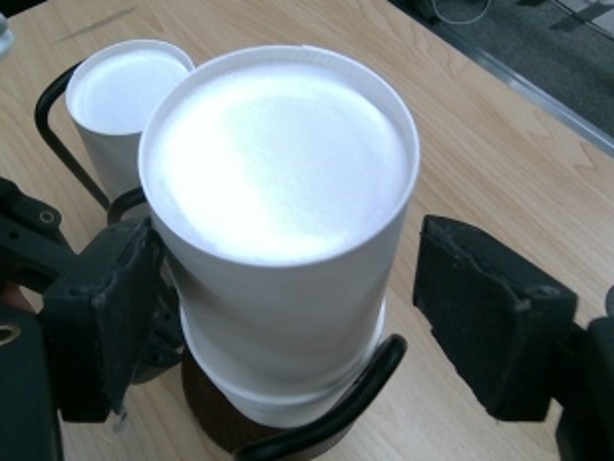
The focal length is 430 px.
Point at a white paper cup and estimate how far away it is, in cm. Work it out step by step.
Pixel: (122, 80)
Edge pixels: (91, 162), (145, 41)
Size in pixels = √((145 - 91)² + (162 - 41)²) = 133 px
True size ≈ 5.8 cm
Distance = focal length × true size / size in pixels = 430 × 5.8 / 133 = 18.8 cm
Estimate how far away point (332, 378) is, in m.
0.135
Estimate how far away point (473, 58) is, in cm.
126.7
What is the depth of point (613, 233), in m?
0.284
